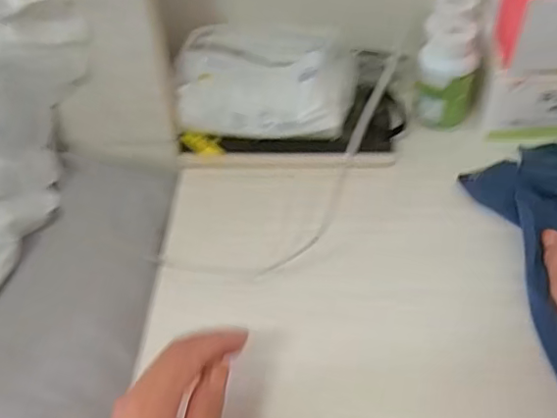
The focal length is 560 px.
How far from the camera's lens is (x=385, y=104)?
57.5cm

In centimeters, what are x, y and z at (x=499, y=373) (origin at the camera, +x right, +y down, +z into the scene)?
(16.5, 12.3, 41.5)

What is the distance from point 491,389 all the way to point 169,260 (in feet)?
0.920

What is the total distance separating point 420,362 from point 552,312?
0.105 m

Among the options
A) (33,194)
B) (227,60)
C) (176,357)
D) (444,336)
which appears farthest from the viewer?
(227,60)

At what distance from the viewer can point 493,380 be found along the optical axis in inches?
16.31

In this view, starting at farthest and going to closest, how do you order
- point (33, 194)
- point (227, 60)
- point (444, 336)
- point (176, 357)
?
point (227, 60) → point (33, 194) → point (444, 336) → point (176, 357)

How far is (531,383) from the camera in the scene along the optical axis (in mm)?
403

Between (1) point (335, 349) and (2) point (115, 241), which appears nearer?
(1) point (335, 349)

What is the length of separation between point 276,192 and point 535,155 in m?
0.241

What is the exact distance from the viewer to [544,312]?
420 millimetres

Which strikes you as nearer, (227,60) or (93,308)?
(93,308)

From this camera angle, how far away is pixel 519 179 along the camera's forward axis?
0.489 meters

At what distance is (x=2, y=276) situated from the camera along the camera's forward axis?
1.524 feet

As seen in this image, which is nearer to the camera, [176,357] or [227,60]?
[176,357]

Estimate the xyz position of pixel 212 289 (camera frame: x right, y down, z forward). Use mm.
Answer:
(-56, 69, 474)

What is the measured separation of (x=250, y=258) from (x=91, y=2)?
0.259 metres

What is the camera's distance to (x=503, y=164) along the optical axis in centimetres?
50.6

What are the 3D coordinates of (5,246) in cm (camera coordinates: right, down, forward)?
(-22.9, 3.2, 46.6)

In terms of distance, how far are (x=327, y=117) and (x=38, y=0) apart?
0.263 metres

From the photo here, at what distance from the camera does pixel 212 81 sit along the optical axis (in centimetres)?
53.8

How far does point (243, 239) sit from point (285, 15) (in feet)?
1.311

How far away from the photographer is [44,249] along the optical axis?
0.484m
